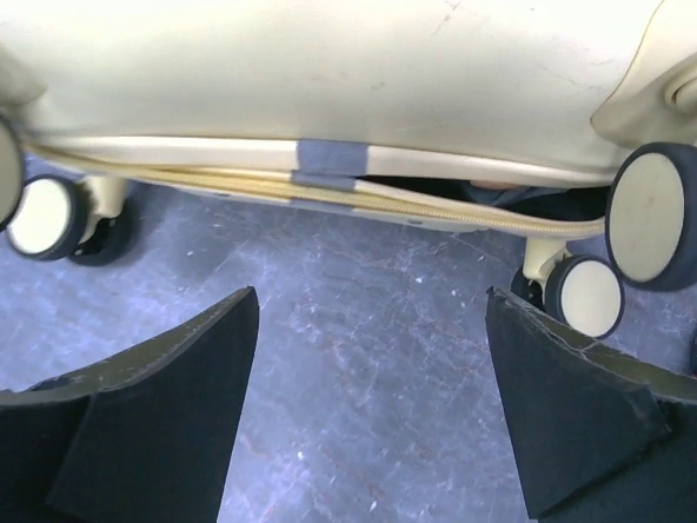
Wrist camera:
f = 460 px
If a sheet slid horizontally across the camera's lens and covered the wheels at column 662, row 217 before the luggage at column 353, row 65, which side did it come in from, right or left?
right
Fill the blank with right or left so the sentence is incorrect for the camera view: 'The gripper is not to the ___ of the wheels at column 662, row 217.'
left
